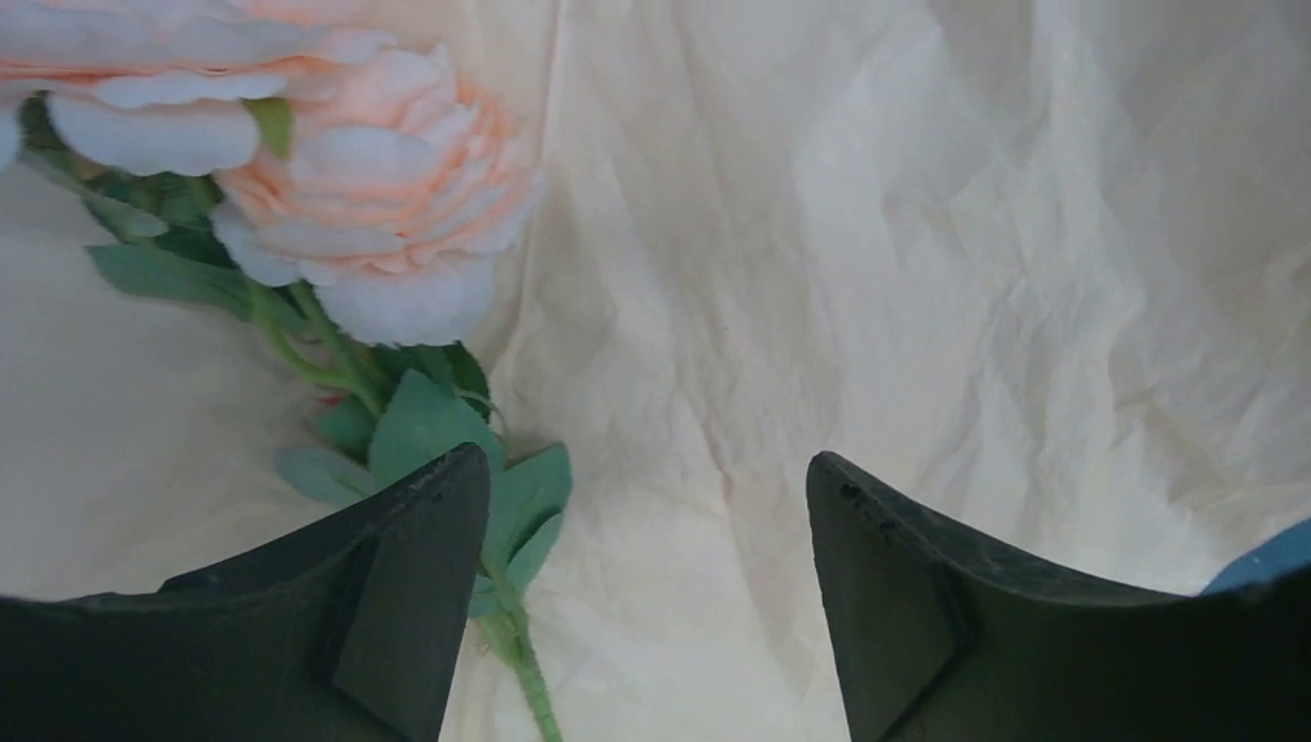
[request] How wide do my fingers need to spread to hold the rose at (379, 217)? No need to be exact.
[reply] About 55 millimetres
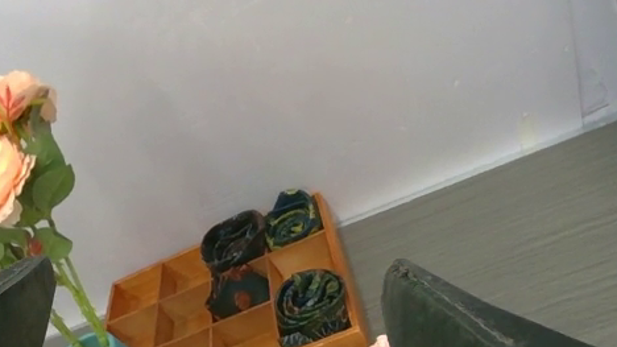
[request] How wide do my fingers need to spread to hold the ribbon at (314, 317)? No need to be exact.
[reply] About 74 millimetres
